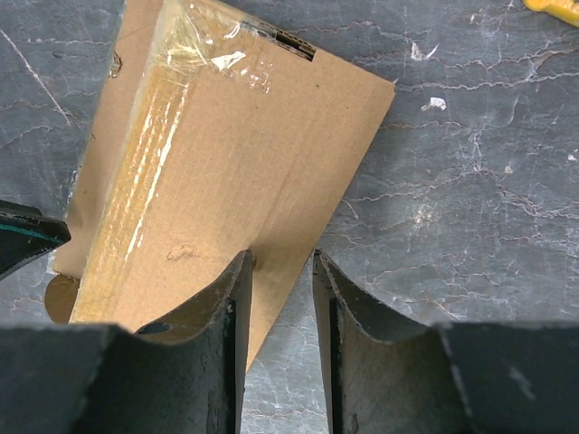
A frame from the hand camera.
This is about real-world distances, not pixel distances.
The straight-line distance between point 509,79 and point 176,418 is 182 mm.
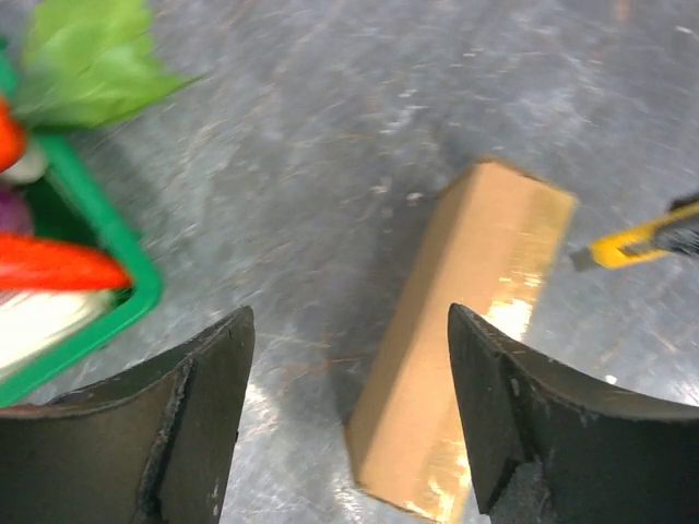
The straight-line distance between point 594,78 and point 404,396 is 294 mm.
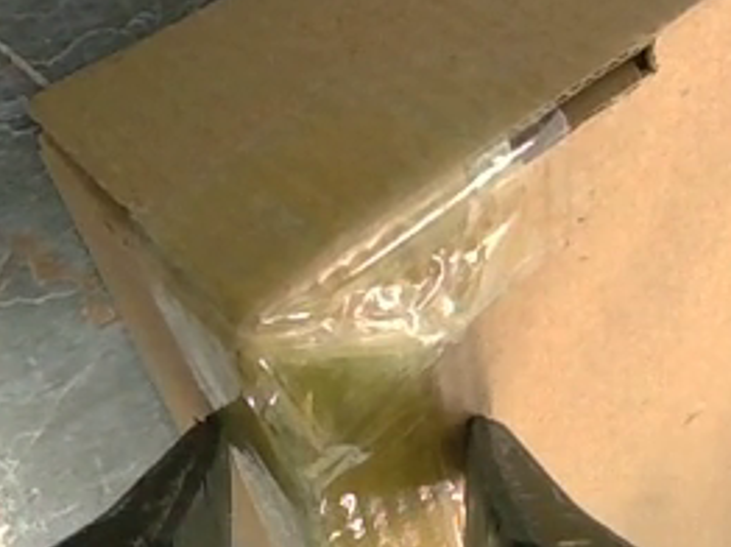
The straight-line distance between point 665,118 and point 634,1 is 15 mm.
